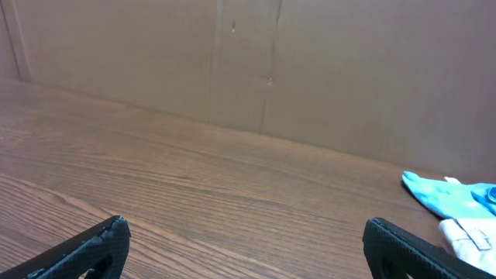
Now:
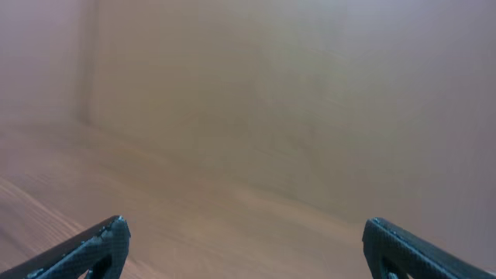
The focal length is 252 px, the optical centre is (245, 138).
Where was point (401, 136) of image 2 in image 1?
[363, 29]
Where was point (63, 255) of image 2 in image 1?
on the gripper
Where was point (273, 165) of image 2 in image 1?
[235, 83]
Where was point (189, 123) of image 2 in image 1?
[135, 51]
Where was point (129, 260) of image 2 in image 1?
[93, 199]
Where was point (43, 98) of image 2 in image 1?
out of view
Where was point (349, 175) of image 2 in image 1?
[313, 80]
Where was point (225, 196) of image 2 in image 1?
[190, 124]
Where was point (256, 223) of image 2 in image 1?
[226, 144]
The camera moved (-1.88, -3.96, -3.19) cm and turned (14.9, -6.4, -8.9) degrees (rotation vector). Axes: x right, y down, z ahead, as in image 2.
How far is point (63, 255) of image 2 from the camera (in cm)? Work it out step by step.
In image 1: it moves with the camera, so can't triangulate
Estimated depth ≈ 6.3 cm
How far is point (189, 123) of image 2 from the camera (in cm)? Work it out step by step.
In image 1: (135, 51)
Lens distortion: small
Corrected for the turn = (135, 51) rotated by (-14.9, 6.4, 8.9) degrees = (181, 109)
Parallax in y = 109 - 123 = -14 px
Pixels from centre = 109 - 138 = -29 px
Depth = (focal length · move down - pixels from centre · move ahead) / parallax = (252 · (-3.96) - (-29) · (-3.19)) / (-14) = (-997.92 - 92.51) / (-14) = -1090.43 / (-14) = 77.9 cm
